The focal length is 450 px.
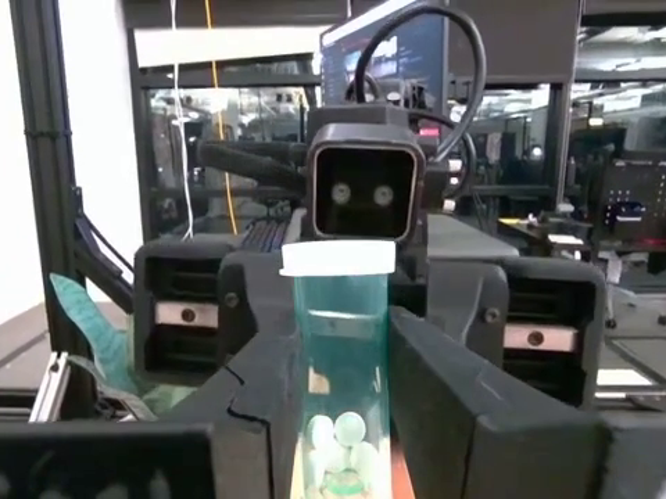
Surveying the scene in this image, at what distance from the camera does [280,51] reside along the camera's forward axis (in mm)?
3272

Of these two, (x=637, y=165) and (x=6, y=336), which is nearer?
(x=637, y=165)

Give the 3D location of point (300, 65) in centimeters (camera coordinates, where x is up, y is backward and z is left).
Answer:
(137.4, -334.3, 25.0)

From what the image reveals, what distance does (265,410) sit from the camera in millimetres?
60

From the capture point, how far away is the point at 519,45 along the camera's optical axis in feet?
10.288

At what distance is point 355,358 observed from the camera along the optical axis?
0.326 ft

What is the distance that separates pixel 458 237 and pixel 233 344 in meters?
0.916

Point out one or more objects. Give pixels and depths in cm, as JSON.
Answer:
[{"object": "white cap", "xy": [335, 259], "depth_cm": 9.8}]

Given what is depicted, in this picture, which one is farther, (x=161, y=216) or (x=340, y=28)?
(x=161, y=216)

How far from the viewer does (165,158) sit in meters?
3.591

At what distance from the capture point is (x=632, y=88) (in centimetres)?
331.0

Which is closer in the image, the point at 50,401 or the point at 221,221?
the point at 50,401

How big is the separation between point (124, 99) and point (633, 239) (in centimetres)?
330.8

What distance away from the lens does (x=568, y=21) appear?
3.103m

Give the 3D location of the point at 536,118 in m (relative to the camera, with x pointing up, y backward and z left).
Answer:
(0.964, -3.397, -1.484)

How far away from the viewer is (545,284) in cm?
18.2

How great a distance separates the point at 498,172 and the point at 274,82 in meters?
1.842

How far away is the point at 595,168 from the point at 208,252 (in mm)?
2248
